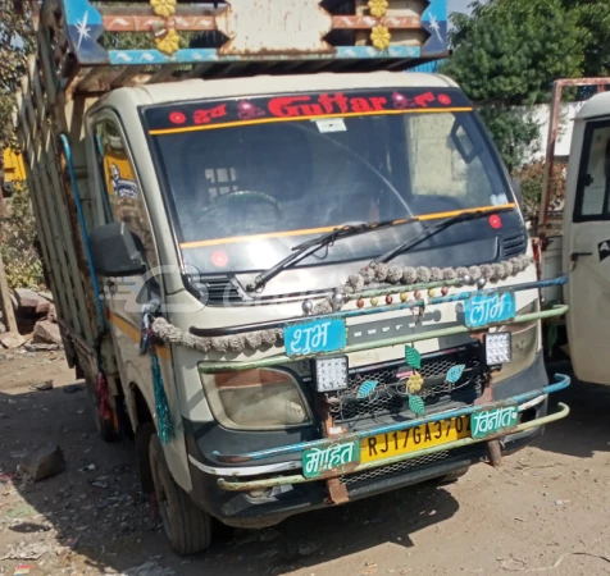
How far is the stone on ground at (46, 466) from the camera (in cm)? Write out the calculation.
Edge pixels: (21, 472), (64, 456)
Physical size ≈ 33.9 cm
Apparent size = √((64 - 21)² + (472 - 456)²) = 46 px
Focal length ≈ 750 px
Depth = focal length · physical size / apparent size = 750 · 33.9 / 46 = 552.7 cm
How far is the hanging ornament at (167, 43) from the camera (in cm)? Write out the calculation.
Edge pixels: (169, 27), (169, 55)
Physical size ≈ 14.0 cm
Apparent size = 55 - 27 = 28 px
Depth = focal length · physical size / apparent size = 750 · 14.0 / 28 = 375.0 cm
